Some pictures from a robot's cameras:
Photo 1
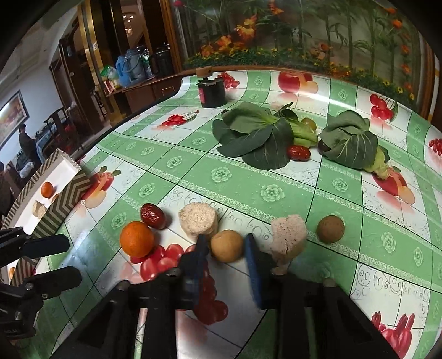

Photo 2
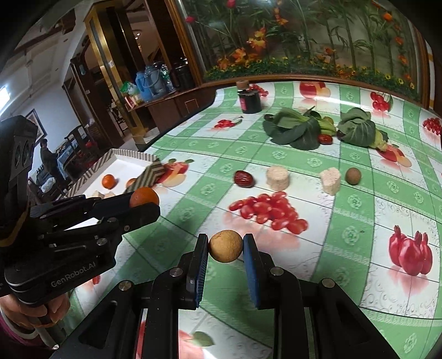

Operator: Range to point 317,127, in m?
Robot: 0.244 m.
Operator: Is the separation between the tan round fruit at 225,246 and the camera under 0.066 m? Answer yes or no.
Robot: No.
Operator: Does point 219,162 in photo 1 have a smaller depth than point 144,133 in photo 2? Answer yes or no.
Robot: Yes.
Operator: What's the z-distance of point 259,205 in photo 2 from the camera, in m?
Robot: 0.200 m.
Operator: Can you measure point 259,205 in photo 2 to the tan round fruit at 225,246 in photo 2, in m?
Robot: 0.102 m.
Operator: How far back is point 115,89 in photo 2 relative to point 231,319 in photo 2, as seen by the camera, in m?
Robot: 1.421 m.
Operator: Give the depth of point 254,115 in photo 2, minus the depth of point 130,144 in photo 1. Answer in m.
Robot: 0.126 m.
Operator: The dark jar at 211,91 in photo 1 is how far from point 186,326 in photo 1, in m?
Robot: 0.366 m.
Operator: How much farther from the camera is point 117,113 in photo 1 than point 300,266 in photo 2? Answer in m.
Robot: 1.474 m.
